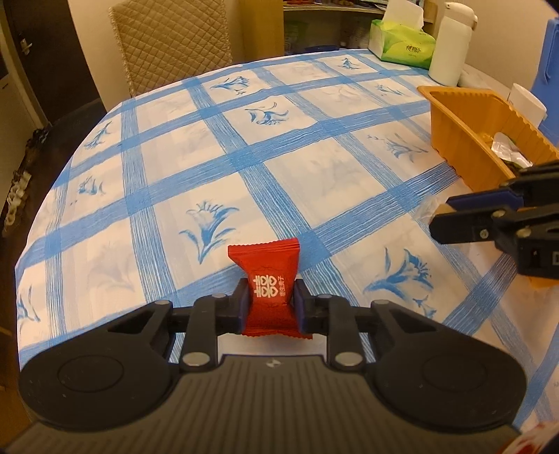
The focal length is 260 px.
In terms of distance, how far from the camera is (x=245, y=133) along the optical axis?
284 mm

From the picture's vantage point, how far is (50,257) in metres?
0.20

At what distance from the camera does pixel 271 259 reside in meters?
0.16

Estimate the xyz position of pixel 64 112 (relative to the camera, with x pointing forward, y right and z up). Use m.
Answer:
(1.984, -2.284, 1.196)

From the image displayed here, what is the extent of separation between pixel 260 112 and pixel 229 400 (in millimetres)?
318

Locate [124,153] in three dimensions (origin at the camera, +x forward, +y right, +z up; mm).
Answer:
(278, -185, 84)

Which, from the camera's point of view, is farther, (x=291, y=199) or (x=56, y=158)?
(x=56, y=158)

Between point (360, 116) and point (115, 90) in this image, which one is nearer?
point (360, 116)

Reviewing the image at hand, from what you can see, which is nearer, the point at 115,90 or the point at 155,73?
the point at 155,73

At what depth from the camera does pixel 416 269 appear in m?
0.18

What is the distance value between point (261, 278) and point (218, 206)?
0.10 m

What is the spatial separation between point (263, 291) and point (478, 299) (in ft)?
0.58

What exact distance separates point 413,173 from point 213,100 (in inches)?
10.96

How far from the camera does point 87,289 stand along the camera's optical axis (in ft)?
0.58

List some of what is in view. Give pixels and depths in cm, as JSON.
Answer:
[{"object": "white bottle", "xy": [451, 44], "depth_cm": 32.1}, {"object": "green tissue pack", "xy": [402, 44], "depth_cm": 40.0}, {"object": "red candy packet", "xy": [268, 290], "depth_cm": 14.3}]

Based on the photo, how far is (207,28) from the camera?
77.4 centimetres

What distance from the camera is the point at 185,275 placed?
0.19 m

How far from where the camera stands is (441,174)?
0.787ft
